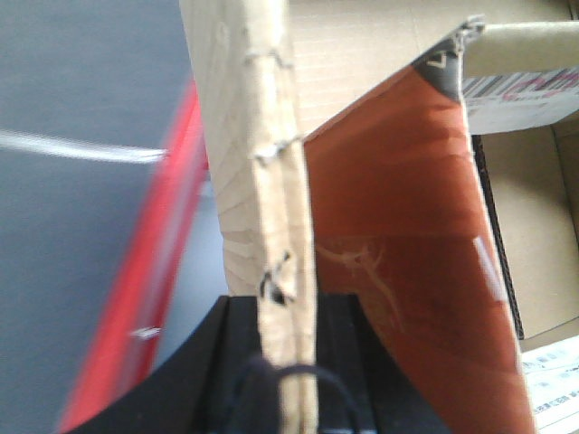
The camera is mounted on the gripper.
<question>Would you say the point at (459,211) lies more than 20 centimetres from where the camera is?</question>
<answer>no</answer>
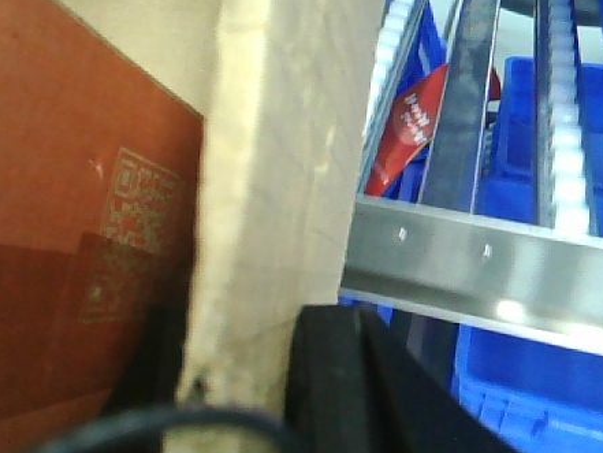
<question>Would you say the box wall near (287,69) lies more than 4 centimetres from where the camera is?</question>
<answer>yes</answer>
